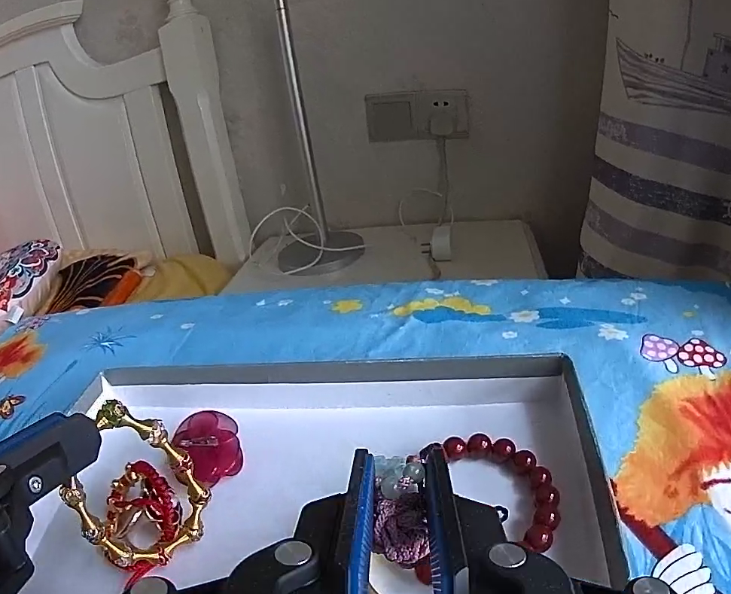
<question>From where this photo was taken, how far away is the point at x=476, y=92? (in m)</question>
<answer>Around 0.734 m.</answer>
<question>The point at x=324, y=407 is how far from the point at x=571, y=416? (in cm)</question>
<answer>It comes to 13.3 cm.</answer>
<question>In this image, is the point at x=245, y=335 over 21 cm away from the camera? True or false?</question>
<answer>true</answer>
